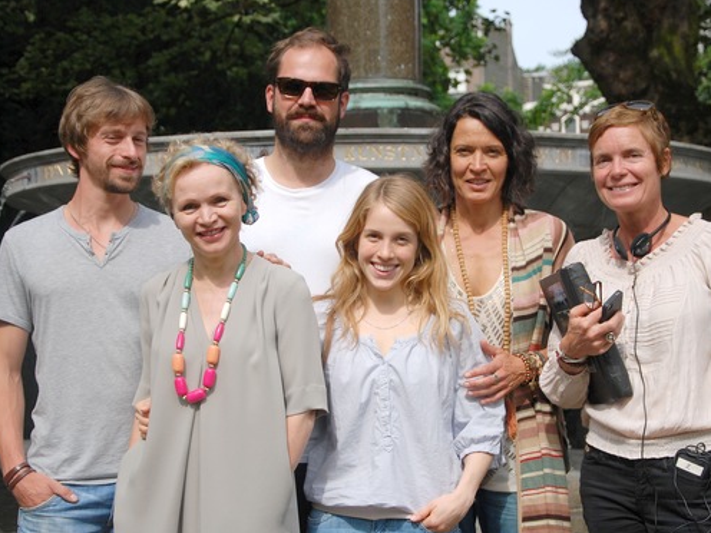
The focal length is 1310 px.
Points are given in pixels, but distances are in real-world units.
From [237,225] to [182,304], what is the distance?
0.24m

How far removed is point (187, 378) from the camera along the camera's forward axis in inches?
125

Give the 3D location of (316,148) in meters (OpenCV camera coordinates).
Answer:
(-0.12, -0.35, 3.84)

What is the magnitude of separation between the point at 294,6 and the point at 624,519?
16121 mm

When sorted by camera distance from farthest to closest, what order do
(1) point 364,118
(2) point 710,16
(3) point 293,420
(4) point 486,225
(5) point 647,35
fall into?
(2) point 710,16
(5) point 647,35
(1) point 364,118
(4) point 486,225
(3) point 293,420

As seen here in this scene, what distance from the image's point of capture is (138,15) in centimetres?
1836

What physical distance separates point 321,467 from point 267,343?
1.31 ft

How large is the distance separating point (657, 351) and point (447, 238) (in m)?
0.72

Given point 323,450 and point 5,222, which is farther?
point 5,222

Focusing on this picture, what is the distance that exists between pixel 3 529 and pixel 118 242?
5.77m

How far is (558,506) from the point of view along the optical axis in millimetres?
3538

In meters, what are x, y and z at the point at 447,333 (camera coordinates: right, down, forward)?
(0.24, 0.17, 3.38)

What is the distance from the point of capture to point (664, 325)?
3.37 metres

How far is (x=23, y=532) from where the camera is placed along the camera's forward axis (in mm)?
3542

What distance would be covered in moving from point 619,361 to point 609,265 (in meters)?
0.31

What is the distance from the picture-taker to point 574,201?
771 centimetres

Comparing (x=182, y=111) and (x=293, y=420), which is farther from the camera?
(x=182, y=111)

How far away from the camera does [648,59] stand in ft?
46.5

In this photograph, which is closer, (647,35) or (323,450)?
(323,450)

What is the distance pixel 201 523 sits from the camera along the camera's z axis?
3.11m

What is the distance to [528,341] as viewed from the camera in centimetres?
368

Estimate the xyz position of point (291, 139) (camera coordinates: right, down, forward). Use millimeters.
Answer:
(-186, -371, 3845)

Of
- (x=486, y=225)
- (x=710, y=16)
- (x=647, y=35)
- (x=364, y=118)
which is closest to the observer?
(x=486, y=225)
